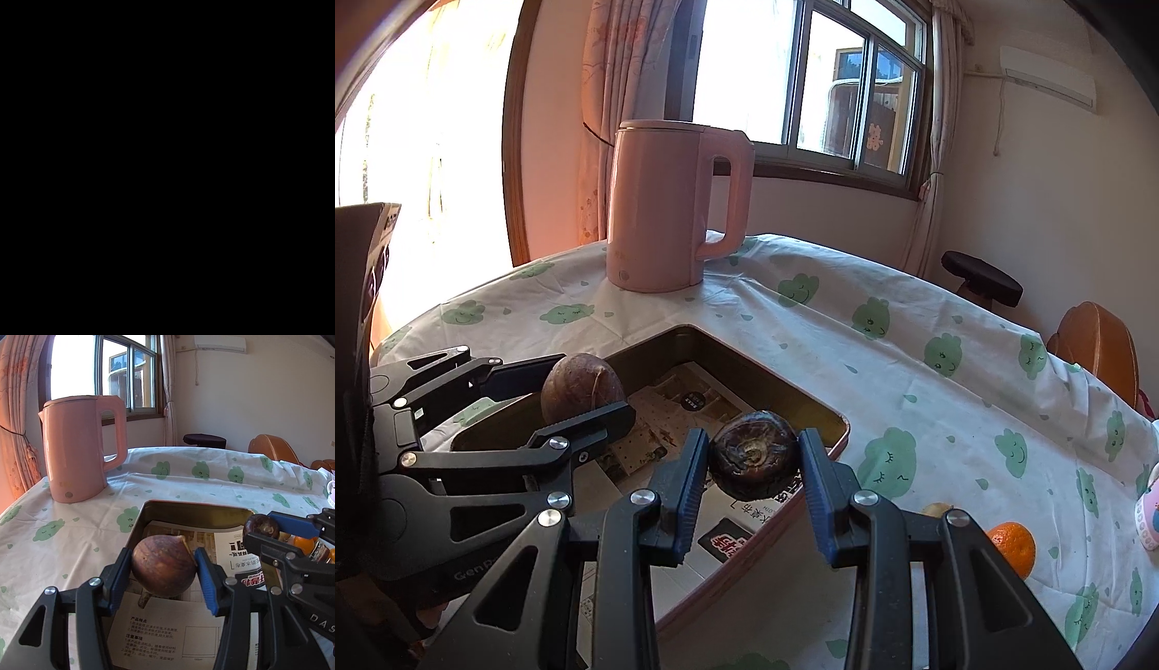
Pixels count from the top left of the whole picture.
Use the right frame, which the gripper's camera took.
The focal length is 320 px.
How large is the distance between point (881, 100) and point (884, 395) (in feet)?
6.661

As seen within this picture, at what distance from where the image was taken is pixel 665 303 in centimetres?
35.3

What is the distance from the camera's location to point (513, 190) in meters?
0.665

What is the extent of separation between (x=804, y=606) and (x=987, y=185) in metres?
2.536

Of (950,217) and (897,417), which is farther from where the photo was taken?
(950,217)

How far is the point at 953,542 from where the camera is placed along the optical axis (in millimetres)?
53

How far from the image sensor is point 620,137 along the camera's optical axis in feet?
0.925

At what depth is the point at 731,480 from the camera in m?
0.105

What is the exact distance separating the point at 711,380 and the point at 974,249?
7.869 feet

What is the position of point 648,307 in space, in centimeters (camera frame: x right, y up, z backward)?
(-11.5, 5.4, -34.3)

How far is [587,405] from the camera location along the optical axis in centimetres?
12.7

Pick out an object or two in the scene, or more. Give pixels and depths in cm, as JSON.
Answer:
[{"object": "brown fruit", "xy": [583, 384], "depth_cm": 12.9}, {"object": "dark wrinkled fruit", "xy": [754, 461], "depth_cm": 10.7}]

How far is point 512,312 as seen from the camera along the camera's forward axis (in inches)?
11.61

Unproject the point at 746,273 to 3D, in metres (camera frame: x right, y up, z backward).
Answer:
(-0.005, 0.108, -0.406)

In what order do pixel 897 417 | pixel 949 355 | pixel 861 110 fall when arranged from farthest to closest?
pixel 861 110
pixel 949 355
pixel 897 417

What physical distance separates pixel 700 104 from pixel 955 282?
1924mm

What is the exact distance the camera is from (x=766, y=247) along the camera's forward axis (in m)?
0.409

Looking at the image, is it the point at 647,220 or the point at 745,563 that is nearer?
the point at 745,563
